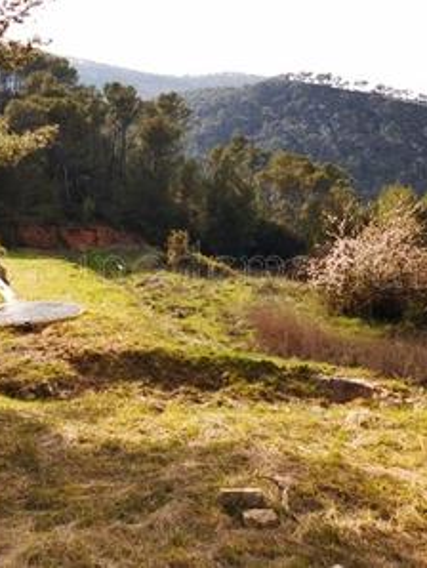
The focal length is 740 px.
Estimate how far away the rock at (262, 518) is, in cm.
354.5
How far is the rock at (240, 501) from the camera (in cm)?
371.5
